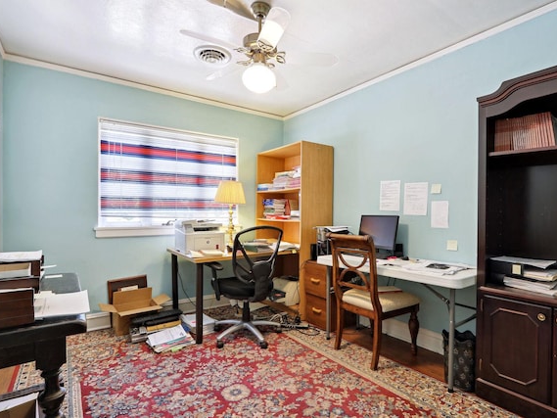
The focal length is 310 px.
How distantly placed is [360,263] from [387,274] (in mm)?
201

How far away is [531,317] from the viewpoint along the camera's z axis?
1.71 metres

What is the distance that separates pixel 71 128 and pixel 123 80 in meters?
0.69

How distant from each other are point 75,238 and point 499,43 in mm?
3833

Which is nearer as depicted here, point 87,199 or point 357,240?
point 357,240

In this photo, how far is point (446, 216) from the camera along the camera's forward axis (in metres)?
2.48

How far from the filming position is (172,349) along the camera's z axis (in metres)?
2.60

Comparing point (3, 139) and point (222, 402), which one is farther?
point (3, 139)

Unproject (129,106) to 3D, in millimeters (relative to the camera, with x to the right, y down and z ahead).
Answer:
(-1516, -1050, 3250)

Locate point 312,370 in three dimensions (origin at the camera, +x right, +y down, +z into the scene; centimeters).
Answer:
(25, 116, 226)

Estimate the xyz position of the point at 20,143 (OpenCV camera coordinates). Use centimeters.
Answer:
(-222, -56, 275)

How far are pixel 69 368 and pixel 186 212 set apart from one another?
5.88 ft

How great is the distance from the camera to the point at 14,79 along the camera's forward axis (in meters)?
2.73

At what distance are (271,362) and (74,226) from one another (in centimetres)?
219

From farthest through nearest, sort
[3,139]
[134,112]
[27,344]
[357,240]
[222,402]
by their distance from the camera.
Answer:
[134,112]
[3,139]
[357,240]
[222,402]
[27,344]

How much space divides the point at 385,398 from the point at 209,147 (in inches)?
120

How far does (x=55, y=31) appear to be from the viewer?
2.36 m

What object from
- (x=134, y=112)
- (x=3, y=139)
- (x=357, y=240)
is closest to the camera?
(x=357, y=240)

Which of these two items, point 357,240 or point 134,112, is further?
point 134,112

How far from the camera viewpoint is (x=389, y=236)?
2728 mm

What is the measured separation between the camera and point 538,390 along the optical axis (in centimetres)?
167

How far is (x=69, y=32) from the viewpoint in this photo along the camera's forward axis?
2368mm

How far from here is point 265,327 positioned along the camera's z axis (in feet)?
10.1
